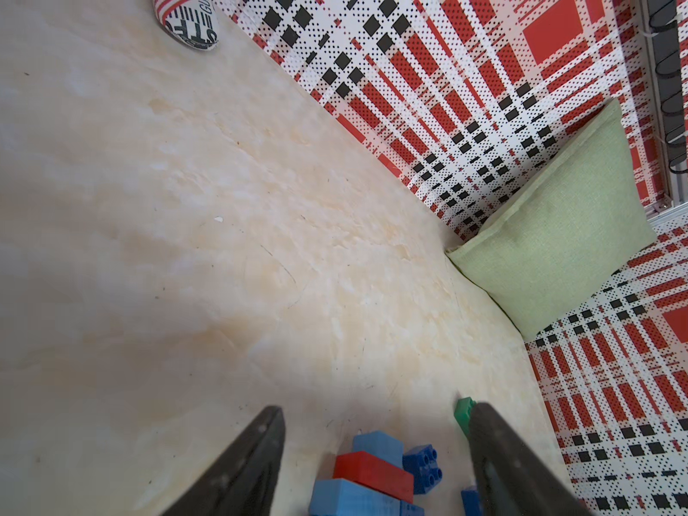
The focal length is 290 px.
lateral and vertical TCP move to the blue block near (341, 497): 2.3 centimeters left, 13.9 centimeters down
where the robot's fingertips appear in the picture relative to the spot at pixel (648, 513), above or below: Above
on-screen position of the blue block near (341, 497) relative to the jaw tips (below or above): Below
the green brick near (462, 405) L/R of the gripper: Right
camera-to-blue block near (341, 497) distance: 19.8 centimeters
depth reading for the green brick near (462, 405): 40.2 centimeters
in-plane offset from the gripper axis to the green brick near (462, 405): 12.0 centimeters right, 26.8 centimeters down
